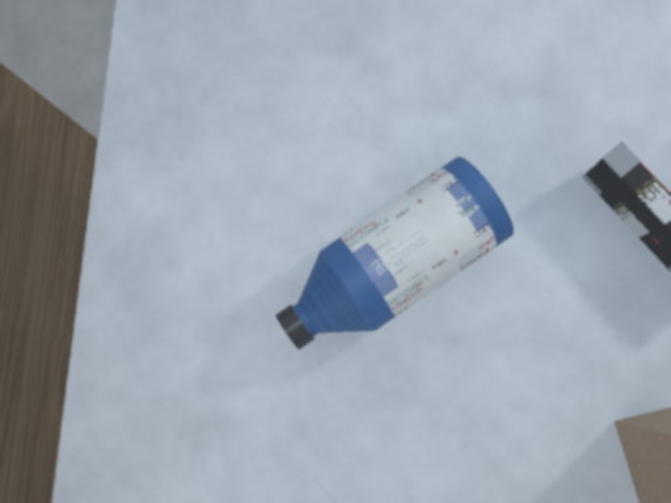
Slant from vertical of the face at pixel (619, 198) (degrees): 0
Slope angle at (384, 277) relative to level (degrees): 18
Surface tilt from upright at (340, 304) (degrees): 54
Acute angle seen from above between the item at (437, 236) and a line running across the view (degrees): 34
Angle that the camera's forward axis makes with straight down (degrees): 10
